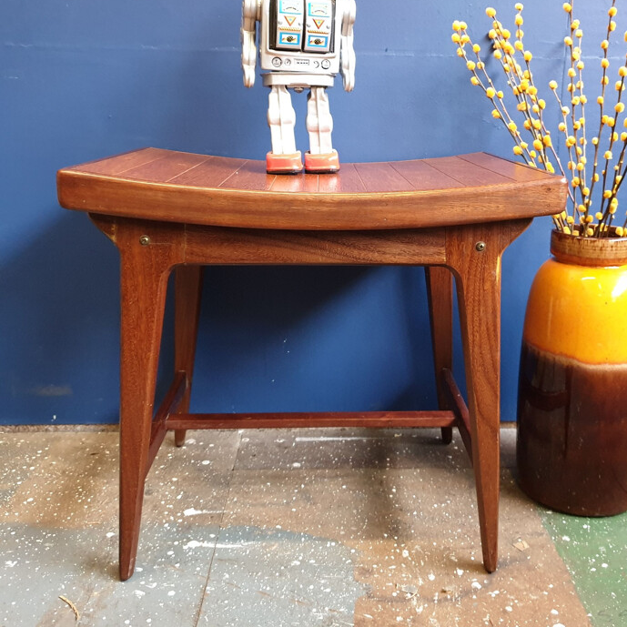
### Looking at this photo, what's the depth of the tin toy robot at column 298, row 47? Answer in a sentence.
From where the picture was taken, the tin toy robot at column 298, row 47 is about 1.104m away.

### Looking at this photo, what's the depth of the tapered wooden leg at column 138, row 374? Answer in a sentence.
From where the picture was taken, the tapered wooden leg at column 138, row 374 is about 1.034m away.

### Looking at this photo, what's the depth of the vintage teak stool at column 308, row 232? Answer in a sentence.
From where the picture was taken, the vintage teak stool at column 308, row 232 is about 1.008m away.

### Looking at this photo, what's the depth of the ceramic vase at column 588, row 378? Answer in a sentence.
From where the picture was taken, the ceramic vase at column 588, row 378 is about 1.145m away.

### Looking at this photo, what's the depth of pixel column 571, row 290? Answer in a sentence.
From where the picture was taken, pixel column 571, row 290 is about 1.144m away.

### Looking at this photo, what's the depth of pixel column 21, row 100? Answer in a sentence.
From where the picture was taken, pixel column 21, row 100 is about 1.294m away.

